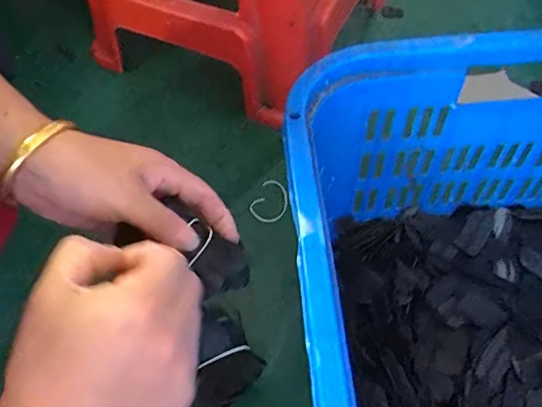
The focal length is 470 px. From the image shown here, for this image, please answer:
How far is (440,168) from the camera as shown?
1.564 ft

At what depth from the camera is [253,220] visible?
1.997 feet

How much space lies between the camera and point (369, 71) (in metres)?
0.383

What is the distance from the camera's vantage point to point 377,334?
0.453 m

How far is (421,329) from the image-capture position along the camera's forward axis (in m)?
0.449

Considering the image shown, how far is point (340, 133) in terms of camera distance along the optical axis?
0.424 metres

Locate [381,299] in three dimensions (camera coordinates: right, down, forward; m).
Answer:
(0.110, 0.095, 0.469)

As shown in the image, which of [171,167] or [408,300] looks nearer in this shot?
[171,167]

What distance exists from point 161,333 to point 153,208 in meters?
0.099

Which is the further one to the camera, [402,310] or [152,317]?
[402,310]

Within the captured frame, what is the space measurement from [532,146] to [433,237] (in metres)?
0.133

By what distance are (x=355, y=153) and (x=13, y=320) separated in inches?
17.12

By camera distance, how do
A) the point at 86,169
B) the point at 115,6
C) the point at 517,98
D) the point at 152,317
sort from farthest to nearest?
the point at 115,6, the point at 517,98, the point at 86,169, the point at 152,317

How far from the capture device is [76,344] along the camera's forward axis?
219 mm

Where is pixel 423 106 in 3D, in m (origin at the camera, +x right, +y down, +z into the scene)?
(0.134, -0.086, 0.416)

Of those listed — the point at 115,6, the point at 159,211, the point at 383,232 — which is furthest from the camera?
the point at 115,6

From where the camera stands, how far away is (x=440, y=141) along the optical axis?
1.480 feet

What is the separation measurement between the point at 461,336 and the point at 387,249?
0.371ft

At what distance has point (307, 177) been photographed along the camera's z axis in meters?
0.320

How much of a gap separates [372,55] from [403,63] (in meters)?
0.027

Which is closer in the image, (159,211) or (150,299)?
(150,299)

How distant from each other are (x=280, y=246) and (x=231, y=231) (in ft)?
0.844

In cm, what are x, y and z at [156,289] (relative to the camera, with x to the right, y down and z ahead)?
(-5.7, 4.3, 23.3)
